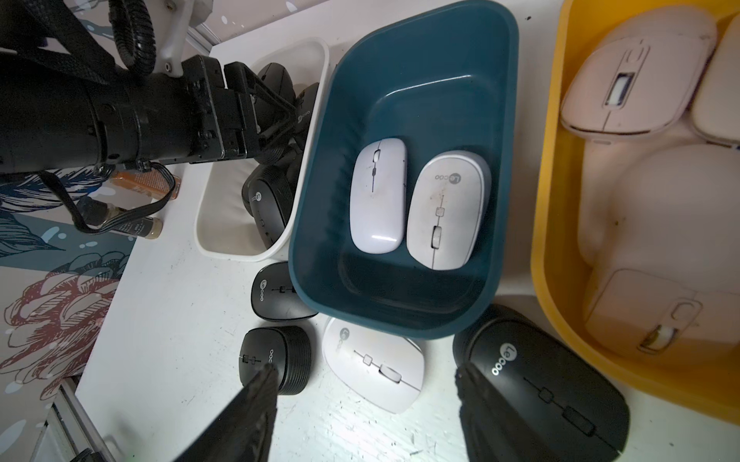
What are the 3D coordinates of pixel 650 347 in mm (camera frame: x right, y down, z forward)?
(150, 59, 137)

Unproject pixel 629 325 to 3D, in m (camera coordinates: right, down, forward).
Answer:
(0.140, 0.049, 0.139)

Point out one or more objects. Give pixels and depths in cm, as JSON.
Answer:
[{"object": "white mouse", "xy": [384, 360], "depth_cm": 20.2}]

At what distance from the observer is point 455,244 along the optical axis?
0.202 meters

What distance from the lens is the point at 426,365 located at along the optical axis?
21.1 cm

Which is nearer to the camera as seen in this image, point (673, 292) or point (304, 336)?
point (673, 292)

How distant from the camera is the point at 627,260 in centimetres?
13.3

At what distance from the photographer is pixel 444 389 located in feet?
0.657

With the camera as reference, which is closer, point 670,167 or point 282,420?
point 670,167

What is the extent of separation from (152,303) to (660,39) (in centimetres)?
63.6

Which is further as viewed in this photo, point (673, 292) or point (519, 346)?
point (519, 346)

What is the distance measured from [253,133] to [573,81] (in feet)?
0.780

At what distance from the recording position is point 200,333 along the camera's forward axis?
0.352 metres

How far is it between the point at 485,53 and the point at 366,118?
0.419 feet

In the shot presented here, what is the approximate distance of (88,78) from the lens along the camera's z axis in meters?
0.148

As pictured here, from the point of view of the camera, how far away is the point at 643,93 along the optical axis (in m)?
0.148

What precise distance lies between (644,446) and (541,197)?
145mm

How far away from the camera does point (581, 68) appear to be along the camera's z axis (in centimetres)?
17.6
